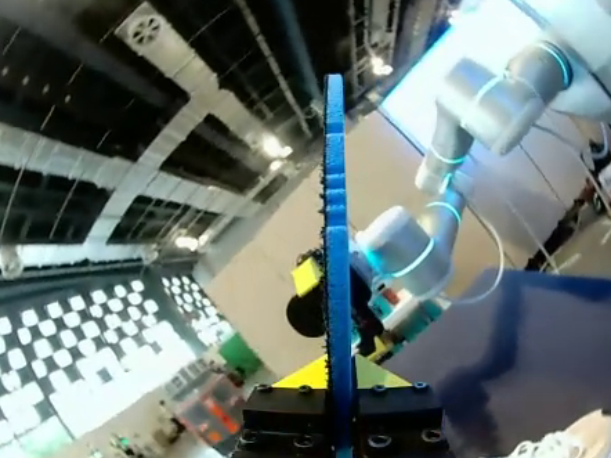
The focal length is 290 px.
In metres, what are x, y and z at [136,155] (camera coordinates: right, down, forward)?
(-3.104, -1.343, 4.561)

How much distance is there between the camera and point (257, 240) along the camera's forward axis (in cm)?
268.6

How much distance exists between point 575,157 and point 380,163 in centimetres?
196.2

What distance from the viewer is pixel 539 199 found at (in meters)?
1.932

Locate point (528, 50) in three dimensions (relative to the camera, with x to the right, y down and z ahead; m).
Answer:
(0.420, -0.367, 0.368)

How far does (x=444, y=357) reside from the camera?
2.414 feet

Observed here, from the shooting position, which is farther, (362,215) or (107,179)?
(107,179)

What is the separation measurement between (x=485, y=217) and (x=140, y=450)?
744.9 centimetres

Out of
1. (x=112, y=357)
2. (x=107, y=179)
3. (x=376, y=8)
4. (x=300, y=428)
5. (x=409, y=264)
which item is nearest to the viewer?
(x=300, y=428)

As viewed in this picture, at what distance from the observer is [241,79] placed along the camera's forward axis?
5131 mm

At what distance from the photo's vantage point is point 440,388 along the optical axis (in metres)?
0.613

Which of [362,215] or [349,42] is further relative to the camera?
[349,42]

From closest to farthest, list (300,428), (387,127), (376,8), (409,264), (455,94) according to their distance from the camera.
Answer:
(300,428), (455,94), (409,264), (387,127), (376,8)

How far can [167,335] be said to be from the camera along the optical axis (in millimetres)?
6934

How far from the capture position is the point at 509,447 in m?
0.287

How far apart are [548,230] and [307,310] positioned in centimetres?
262.1

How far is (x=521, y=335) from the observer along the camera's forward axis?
515mm

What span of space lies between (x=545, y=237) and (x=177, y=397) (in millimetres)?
4788

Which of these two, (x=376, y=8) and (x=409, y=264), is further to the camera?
(x=376, y=8)

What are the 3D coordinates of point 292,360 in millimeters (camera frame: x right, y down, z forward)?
(-153, 1266, 2637)

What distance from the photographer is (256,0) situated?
367.5 centimetres

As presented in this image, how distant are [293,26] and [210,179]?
3983 mm

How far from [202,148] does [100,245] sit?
10.422 feet
